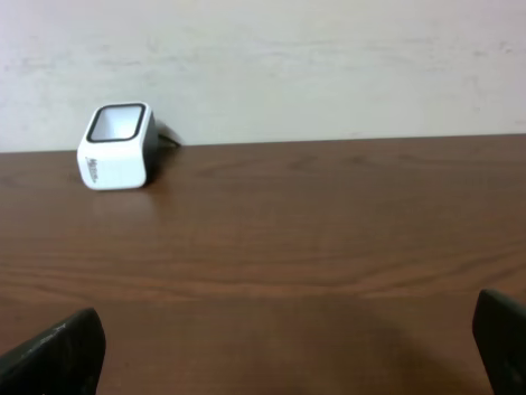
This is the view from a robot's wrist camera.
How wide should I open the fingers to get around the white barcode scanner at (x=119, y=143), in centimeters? 10.1 cm.
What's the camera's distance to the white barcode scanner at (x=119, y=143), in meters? 0.473 m.
